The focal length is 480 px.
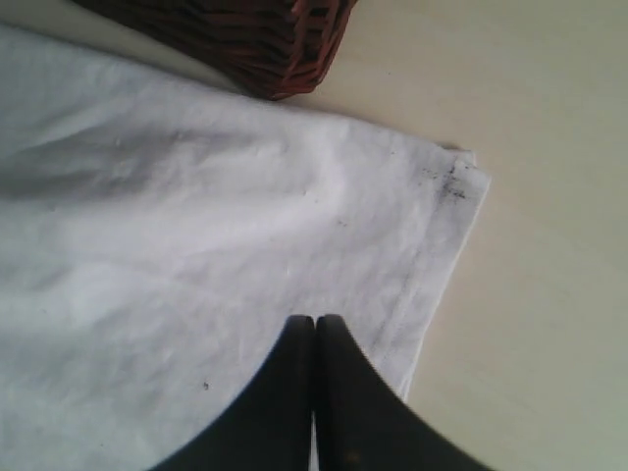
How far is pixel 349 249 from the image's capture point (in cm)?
25.8

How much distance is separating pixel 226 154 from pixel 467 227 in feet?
0.448

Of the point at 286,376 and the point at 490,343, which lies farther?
the point at 490,343

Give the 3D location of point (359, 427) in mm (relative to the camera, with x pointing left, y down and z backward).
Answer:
(-7, 31, -71)

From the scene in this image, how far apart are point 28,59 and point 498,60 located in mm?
266

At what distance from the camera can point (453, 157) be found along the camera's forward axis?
0.264 meters

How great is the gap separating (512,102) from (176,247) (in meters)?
0.200

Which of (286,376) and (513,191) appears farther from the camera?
(513,191)

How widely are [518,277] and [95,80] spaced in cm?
25.5

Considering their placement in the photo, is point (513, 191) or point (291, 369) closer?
point (291, 369)

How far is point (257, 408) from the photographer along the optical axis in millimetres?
76

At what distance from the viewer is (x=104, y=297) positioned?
0.257m

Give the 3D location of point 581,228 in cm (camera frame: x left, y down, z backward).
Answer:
(-14.2, 0.7, -25.8)

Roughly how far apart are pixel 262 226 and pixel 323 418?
17.4 centimetres

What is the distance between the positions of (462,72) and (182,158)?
0.164 m

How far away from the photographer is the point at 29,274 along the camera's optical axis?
259 millimetres

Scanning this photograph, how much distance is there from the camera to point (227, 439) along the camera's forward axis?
67 millimetres

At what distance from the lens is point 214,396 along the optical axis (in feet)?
0.818

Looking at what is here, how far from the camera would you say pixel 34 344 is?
254 mm

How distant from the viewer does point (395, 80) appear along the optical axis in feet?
0.895

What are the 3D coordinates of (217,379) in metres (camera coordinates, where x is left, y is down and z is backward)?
(0.049, 0.085, -0.250)
